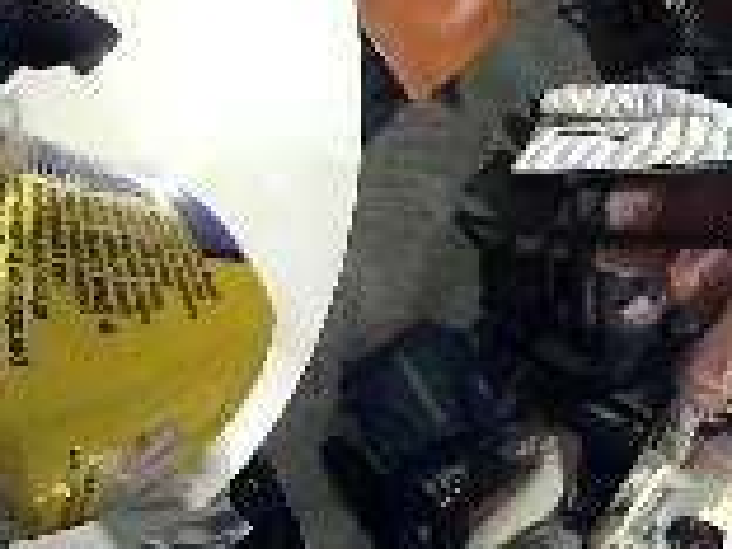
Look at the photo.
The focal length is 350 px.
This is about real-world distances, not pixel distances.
Compute the norm of the vector from the spot at pixel <495, 175> to the spot at pixel <312, 96>. Reply in plain English.
Approximately 1149mm.
Tell me if the spot at pixel <485, 222> is nearer to the camera than 3000mm.
yes
Range to the spot at pixel <495, 175>? Reply in plain English.
I'd say 1177mm.
i need the depth for the spot at pixel <373, 218>
Reply in plain English.
Somewhere near 1013mm.
How far is the spot at pixel <344, 82> from where the picture was taken? Reply in plain English.
Close to 164mm.
Looking at this photo, what's the depth of the spot at pixel <265, 396>? Reply in plain English.
Estimated at 196mm.
Please verify whether the lens is less than 100mm from the spot at pixel <312, 96>.
no
